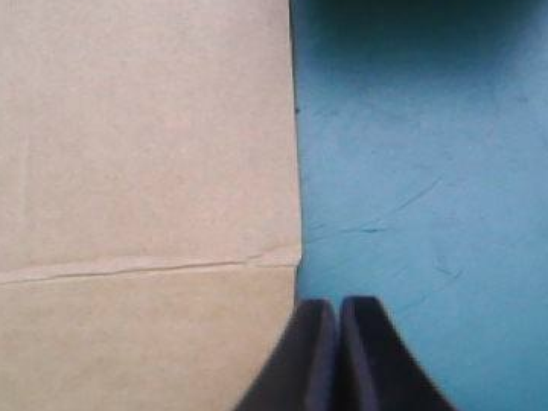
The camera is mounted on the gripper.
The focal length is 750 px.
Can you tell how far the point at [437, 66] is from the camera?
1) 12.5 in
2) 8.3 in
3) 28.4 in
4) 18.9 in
2) 8.3 in
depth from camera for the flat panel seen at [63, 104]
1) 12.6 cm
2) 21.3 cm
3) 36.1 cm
2) 21.3 cm
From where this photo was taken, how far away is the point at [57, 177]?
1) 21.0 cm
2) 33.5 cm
1) 21.0 cm
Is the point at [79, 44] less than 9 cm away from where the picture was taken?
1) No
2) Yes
1) No
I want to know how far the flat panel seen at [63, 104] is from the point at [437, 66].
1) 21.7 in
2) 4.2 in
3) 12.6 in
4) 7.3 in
2) 4.2 in
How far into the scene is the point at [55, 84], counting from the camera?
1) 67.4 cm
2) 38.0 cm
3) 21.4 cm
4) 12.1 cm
3) 21.4 cm
